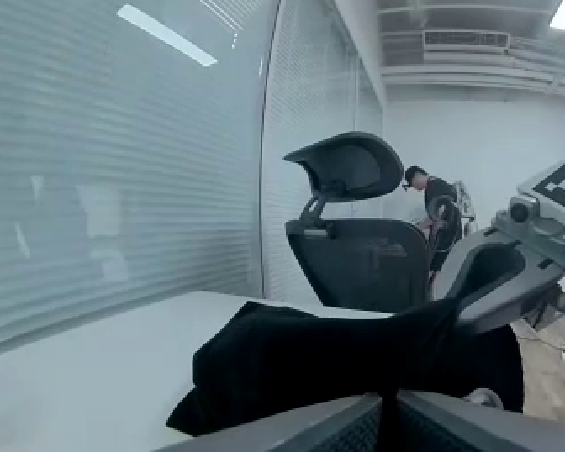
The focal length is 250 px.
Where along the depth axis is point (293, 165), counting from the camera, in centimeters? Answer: About 113.2cm from the camera.
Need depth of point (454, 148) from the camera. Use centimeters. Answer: Around 253.4cm.
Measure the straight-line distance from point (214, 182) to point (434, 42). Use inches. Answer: Close to 111.4in.
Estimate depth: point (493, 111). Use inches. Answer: I'd say 91.3in.
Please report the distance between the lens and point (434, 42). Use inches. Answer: Looks like 83.3in.
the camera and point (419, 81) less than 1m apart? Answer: No
